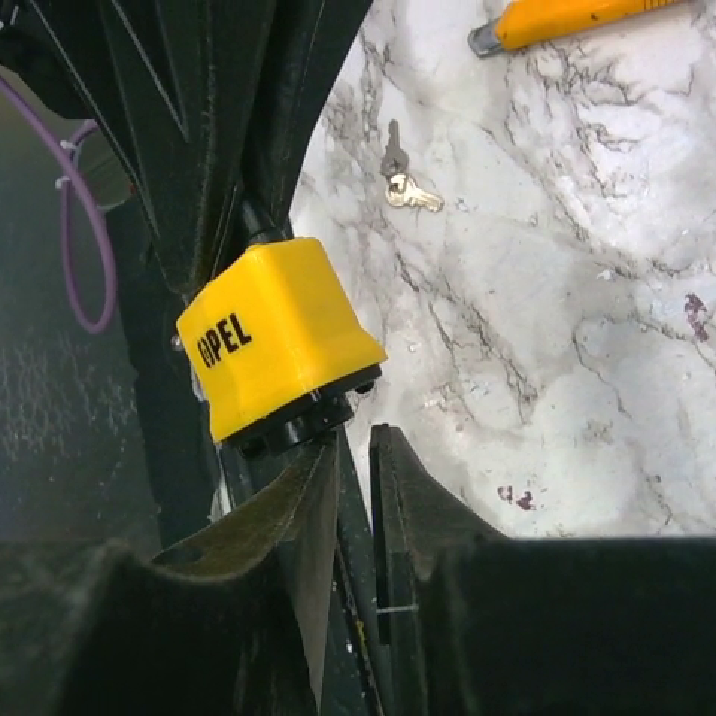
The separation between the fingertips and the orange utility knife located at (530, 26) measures 30.7 centimeters.
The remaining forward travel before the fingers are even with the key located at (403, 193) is 24.5 centimeters.
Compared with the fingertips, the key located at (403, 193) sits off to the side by 2.2 centimeters right.
